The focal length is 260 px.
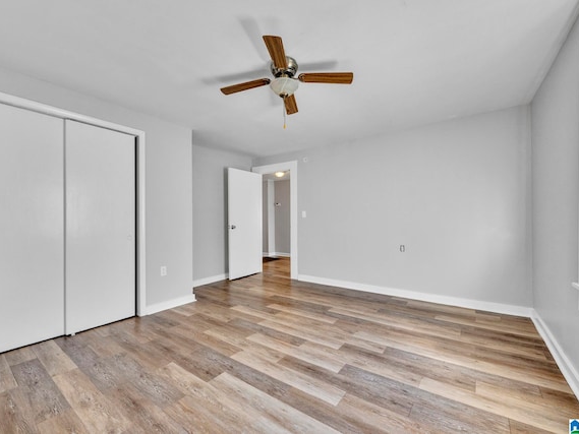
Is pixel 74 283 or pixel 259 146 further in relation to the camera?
pixel 259 146

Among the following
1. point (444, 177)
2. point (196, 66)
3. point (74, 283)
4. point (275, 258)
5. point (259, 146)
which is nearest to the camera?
point (196, 66)

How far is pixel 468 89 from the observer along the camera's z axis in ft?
8.41

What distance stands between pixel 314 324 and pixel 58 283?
98.5 inches

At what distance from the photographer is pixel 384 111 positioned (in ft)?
9.93

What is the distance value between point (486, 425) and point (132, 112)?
3928 mm

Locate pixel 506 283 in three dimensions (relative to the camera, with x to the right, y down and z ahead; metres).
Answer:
(2.46, 0.75, 3.04)

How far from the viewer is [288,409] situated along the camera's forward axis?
1.52m

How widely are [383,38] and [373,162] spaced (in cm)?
228

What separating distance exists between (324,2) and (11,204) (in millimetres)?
2830

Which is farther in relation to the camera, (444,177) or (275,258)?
(275,258)

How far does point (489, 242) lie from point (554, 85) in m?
1.68

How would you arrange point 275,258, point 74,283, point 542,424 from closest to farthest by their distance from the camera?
point 542,424, point 74,283, point 275,258

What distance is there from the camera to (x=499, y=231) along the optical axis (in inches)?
121

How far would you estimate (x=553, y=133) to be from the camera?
2.19 meters

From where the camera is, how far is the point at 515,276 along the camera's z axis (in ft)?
9.82

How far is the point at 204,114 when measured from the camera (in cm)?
300

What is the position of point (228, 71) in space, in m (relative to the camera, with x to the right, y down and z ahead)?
(-0.51, -1.20, 2.13)

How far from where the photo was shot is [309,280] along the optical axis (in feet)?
15.0

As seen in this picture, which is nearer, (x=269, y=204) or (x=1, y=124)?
(x=1, y=124)

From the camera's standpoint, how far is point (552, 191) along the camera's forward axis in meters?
2.22

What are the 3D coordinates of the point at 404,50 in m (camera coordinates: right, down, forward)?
(0.83, -1.22, 1.92)

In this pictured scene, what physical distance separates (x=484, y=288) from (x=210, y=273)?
3.92 m
